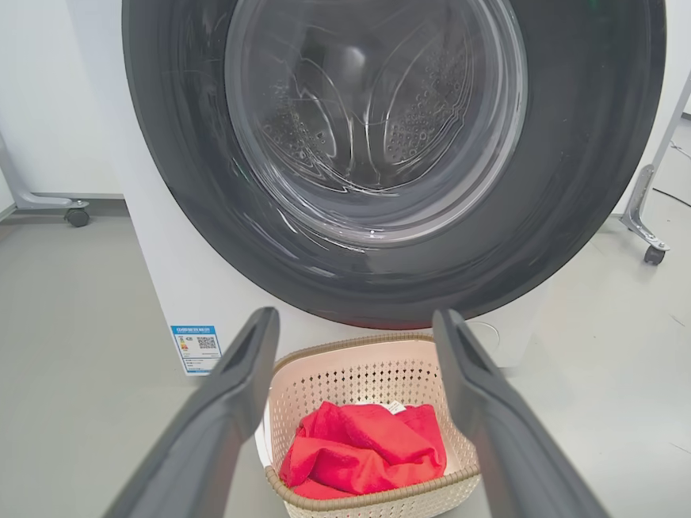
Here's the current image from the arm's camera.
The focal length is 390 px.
| camera distance the point at <643, 463> minus the point at <228, 72> | 128 millimetres |
| the point at <251, 36> or the point at <82, 236> farther away | the point at <82, 236> |
| the point at <248, 116> depth | 446 millimetres |
| the point at <464, 272> distance from lens | 406 millimetres |
